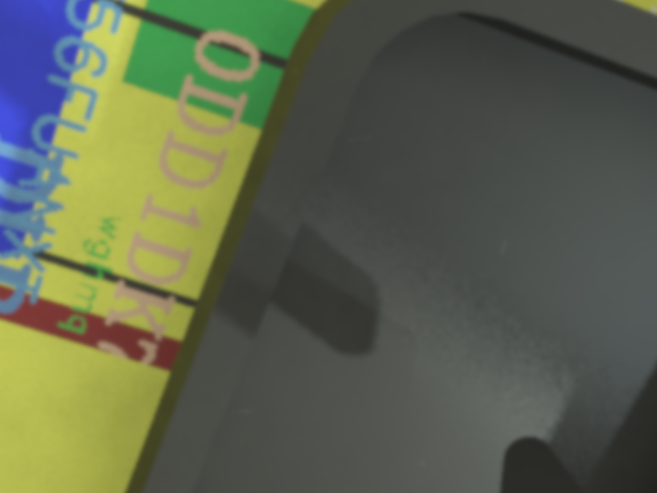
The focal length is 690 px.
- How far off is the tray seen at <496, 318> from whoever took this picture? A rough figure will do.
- 13cm.
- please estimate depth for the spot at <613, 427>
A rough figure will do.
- 15cm.
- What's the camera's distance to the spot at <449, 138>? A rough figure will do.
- 12cm.
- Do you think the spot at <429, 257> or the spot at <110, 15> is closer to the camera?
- The spot at <110, 15>.
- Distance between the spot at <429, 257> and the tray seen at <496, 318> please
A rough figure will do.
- 2cm.
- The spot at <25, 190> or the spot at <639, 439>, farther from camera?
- The spot at <639, 439>.
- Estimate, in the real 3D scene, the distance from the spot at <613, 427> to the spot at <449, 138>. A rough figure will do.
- 7cm.
